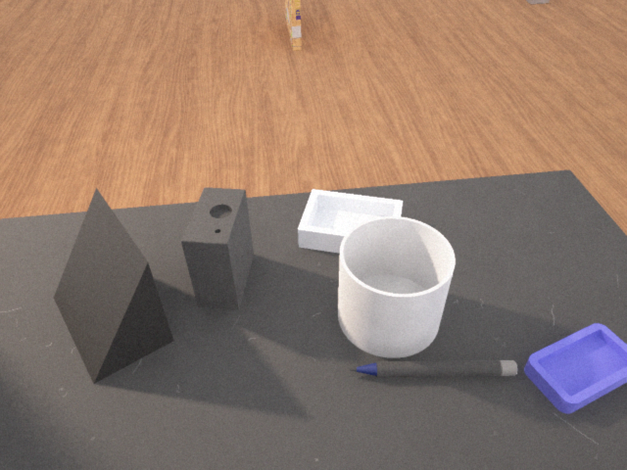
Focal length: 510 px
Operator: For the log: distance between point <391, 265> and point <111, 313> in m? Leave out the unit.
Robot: 0.23
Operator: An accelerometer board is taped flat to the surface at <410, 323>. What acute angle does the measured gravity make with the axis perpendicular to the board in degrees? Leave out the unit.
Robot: 90
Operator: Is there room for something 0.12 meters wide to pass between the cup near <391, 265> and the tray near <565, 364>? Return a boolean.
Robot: False
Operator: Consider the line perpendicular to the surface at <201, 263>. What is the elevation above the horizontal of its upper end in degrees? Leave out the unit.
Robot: 0
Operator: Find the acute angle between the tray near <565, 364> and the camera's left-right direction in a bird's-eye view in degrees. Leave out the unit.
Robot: 26
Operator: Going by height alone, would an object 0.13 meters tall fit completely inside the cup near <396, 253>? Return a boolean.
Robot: False
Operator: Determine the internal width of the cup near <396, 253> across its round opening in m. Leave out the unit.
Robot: 0.08
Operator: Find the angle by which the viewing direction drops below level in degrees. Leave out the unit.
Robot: 42
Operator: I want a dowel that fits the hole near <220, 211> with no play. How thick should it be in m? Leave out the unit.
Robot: 0.02
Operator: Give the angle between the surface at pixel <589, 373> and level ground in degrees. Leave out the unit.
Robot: 0
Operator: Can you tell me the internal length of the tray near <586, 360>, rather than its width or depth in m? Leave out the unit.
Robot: 0.07
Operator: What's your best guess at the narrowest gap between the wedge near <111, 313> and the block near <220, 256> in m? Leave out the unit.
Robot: 0.03
